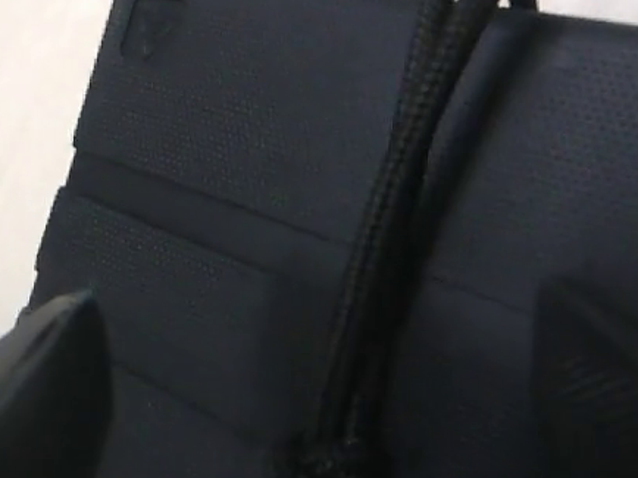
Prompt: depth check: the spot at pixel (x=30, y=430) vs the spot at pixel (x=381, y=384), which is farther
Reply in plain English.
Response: Probably the spot at pixel (x=381, y=384).

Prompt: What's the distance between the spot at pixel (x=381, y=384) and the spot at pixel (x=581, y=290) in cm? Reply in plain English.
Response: They're about 3.5 cm apart.

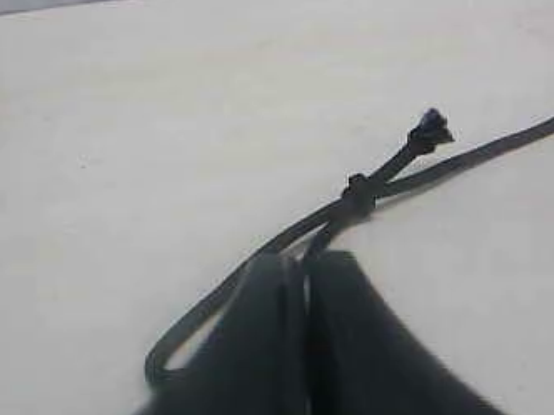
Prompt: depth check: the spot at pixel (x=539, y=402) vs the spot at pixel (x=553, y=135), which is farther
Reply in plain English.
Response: Probably the spot at pixel (x=553, y=135).

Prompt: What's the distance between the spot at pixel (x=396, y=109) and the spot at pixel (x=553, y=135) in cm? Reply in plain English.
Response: They're about 9.1 cm apart.

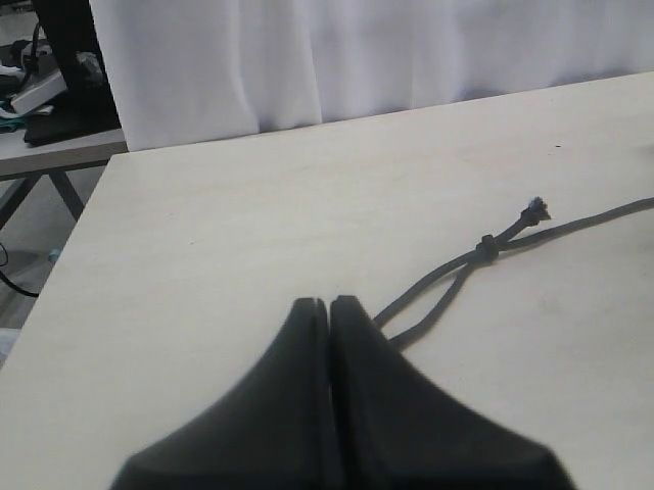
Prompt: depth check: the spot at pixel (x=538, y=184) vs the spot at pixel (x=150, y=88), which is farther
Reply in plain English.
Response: Probably the spot at pixel (x=150, y=88).

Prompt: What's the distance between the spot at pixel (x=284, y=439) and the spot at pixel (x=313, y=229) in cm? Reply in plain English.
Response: They're about 41.6 cm apart.

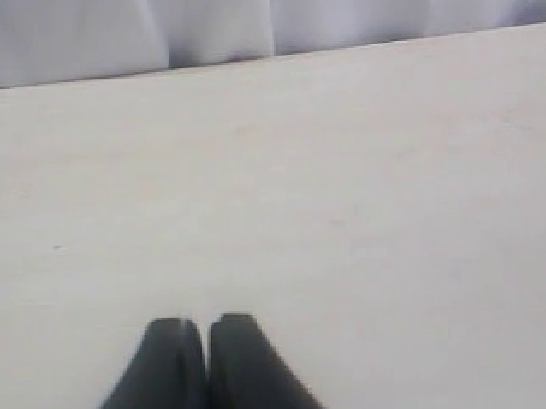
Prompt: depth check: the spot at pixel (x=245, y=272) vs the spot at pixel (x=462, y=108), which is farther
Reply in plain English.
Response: Probably the spot at pixel (x=462, y=108).

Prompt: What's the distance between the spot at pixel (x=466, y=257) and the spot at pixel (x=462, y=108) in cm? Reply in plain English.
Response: They're about 16.8 cm apart.

